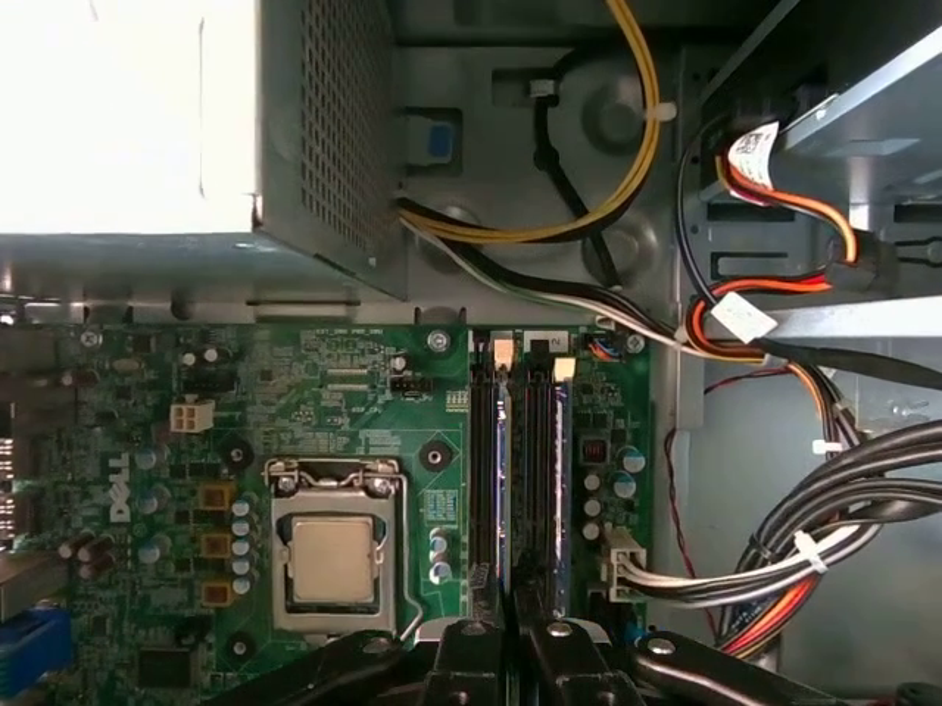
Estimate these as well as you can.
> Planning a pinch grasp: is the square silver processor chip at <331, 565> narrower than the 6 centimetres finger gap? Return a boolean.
true
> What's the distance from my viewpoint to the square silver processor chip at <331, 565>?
8.5 inches
